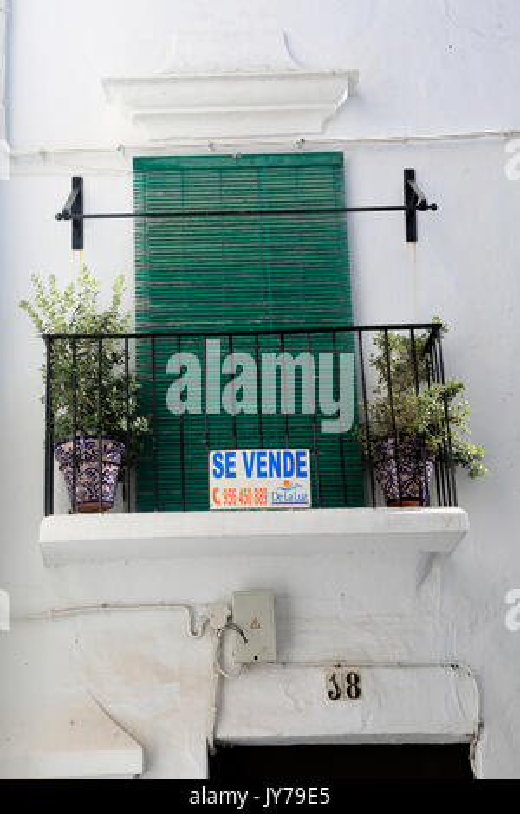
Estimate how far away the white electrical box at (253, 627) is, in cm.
560.4
